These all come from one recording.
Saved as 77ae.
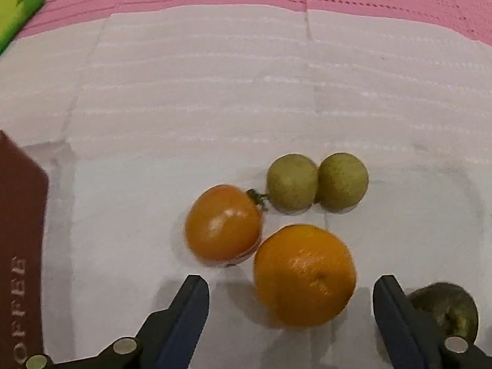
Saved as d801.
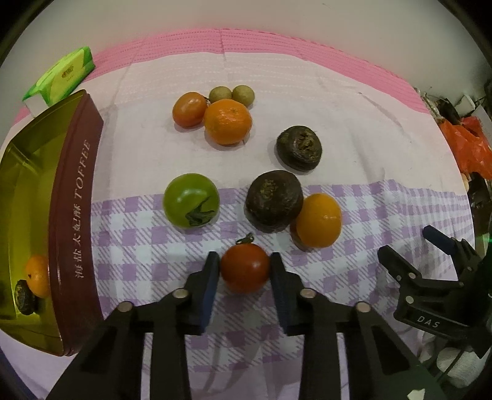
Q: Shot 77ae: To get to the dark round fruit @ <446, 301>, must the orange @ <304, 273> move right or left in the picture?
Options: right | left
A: right
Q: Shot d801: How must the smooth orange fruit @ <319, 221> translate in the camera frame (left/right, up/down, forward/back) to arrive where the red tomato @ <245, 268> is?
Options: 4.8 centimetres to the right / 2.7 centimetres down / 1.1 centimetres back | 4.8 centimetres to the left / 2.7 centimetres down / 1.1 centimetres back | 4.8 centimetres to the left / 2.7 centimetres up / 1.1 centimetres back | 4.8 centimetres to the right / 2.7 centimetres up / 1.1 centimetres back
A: 4.8 centimetres to the left / 2.7 centimetres down / 1.1 centimetres back
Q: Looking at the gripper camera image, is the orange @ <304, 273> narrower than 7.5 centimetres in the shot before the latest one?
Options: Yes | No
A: Yes
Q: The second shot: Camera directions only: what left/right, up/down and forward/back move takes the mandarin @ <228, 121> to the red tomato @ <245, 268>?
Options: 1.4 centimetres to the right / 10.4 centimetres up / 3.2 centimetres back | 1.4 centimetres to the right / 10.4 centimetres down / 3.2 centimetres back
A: 1.4 centimetres to the right / 10.4 centimetres down / 3.2 centimetres back
